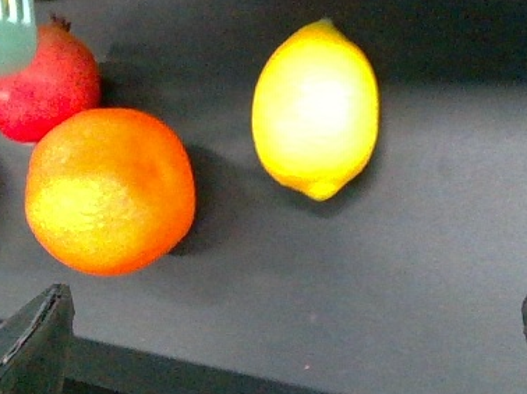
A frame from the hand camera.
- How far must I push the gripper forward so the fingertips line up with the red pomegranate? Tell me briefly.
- 9.3 in ahead.
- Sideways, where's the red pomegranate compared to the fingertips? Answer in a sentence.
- I'd say 5.3 in left.
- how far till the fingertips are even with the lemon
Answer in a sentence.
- The lemon is 6.9 in ahead.
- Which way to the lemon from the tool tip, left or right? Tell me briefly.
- Right for the lemon.
